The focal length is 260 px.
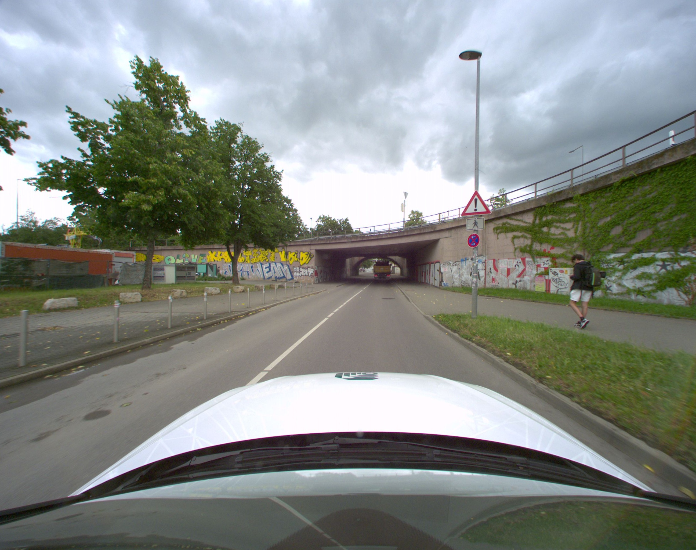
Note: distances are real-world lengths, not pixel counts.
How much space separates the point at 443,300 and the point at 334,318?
23.1 ft

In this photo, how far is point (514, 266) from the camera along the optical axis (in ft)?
56.5

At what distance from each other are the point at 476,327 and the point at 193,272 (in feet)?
82.7

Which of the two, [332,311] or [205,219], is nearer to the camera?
[332,311]

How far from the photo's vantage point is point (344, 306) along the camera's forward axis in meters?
12.4

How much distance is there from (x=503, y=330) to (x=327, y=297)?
40.4 ft

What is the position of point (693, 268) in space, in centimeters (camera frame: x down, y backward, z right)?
(-16, -920, 1202)

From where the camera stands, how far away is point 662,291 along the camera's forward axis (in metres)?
10.1

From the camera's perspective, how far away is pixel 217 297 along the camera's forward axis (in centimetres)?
1565

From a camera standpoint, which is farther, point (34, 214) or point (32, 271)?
point (34, 214)

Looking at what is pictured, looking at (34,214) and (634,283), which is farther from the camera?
(34,214)

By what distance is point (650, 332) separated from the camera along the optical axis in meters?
5.95

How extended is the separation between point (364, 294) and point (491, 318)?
12.9 m

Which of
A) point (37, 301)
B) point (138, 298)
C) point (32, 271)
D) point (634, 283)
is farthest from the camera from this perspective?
point (32, 271)

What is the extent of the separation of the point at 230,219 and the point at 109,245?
3122 cm

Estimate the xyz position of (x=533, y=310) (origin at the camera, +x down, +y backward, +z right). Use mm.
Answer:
(1353, -9554, 6638)

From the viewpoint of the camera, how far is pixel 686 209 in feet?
30.9

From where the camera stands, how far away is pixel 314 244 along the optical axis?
34350 mm

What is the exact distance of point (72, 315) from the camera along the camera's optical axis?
926 cm

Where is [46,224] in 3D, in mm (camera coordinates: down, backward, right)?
(-7025, -37968, -44692)

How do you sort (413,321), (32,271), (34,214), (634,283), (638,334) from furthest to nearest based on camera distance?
(34,214)
(32,271)
(634,283)
(413,321)
(638,334)

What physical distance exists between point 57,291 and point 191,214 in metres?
8.20

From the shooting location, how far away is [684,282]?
9.44 metres
